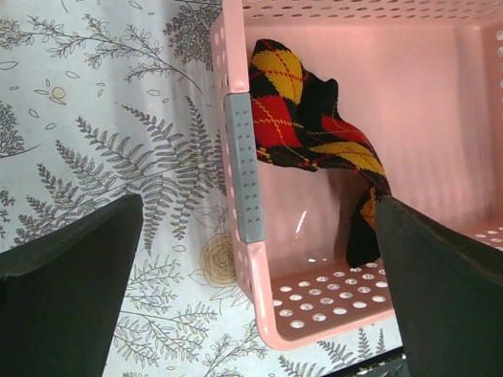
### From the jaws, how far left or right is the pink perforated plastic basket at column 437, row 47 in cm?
Right 15.7 centimeters.

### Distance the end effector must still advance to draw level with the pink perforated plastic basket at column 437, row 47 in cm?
23.0 centimeters.

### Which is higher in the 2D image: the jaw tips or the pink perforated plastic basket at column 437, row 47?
The pink perforated plastic basket at column 437, row 47.

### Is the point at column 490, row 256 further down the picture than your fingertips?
Yes.

